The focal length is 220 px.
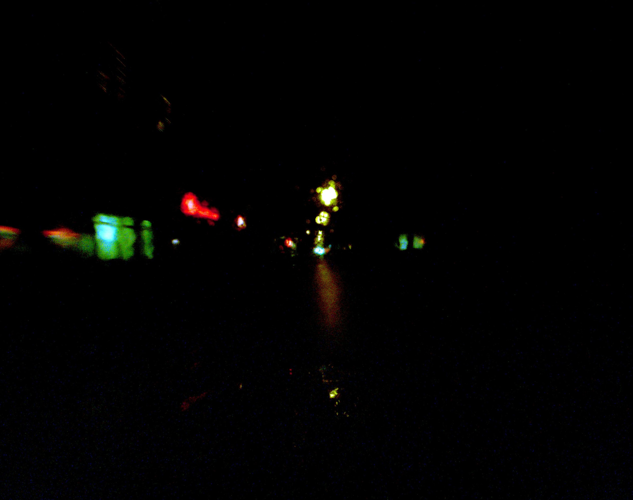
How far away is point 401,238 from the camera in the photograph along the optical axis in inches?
981

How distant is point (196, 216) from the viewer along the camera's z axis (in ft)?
43.0

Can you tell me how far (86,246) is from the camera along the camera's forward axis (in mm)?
8850

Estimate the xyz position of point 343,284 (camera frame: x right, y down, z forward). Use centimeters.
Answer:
(117, 142, 998)

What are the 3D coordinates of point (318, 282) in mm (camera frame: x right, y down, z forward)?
(41, 1463, 10868)

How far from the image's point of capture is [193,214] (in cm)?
1267

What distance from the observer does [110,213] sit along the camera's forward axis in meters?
9.50

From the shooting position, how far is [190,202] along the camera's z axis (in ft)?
40.4

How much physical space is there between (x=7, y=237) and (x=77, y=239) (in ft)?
6.39

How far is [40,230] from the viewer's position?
5.73 metres

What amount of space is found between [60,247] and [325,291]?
968 centimetres

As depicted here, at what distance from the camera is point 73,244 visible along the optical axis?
27.4ft

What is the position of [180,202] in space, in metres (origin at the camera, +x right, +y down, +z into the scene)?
(-7.17, -2.60, 11.58)

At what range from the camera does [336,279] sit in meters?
11.6
